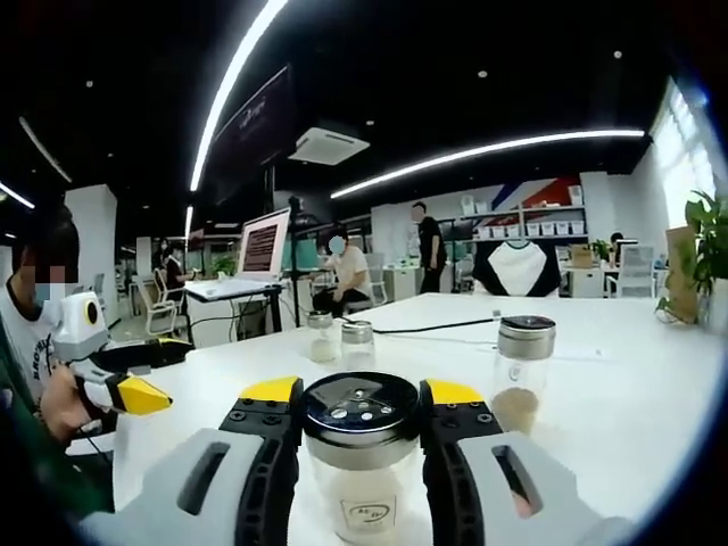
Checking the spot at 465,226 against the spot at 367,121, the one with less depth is the spot at 367,121.
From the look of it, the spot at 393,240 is five hundred eighty-nine centimetres from the camera.
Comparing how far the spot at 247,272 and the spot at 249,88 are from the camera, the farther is the spot at 249,88.
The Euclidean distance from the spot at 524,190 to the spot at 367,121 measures three hundred forty-two centimetres.
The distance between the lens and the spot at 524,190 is three hundred seventy-six centimetres.
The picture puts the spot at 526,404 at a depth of fourteen centimetres.
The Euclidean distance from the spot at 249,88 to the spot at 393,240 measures four hundred seventy-five centimetres.
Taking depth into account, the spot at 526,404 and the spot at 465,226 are three hundred ninety-one centimetres apart.
